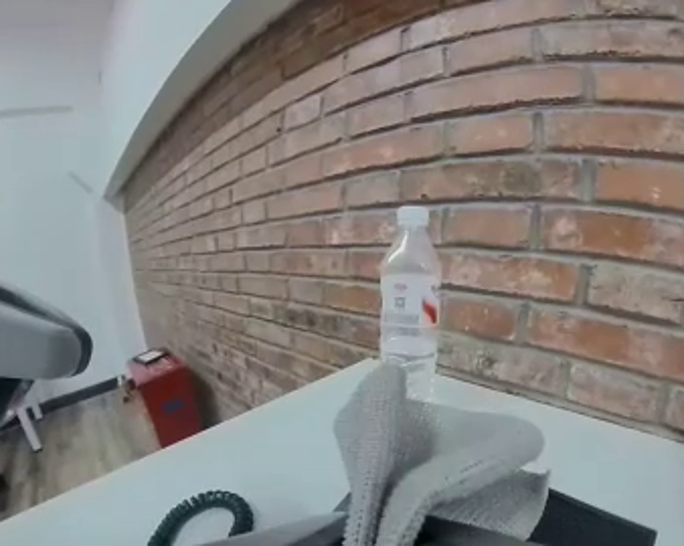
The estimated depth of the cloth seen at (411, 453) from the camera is 8.8 cm.
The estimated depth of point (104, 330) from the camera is 203.5 cm.
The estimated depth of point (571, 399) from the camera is 29.1 cm.
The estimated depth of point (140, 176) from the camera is 160.4 cm.
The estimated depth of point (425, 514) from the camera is 6.6 cm.
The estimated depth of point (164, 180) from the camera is 126.7 cm.
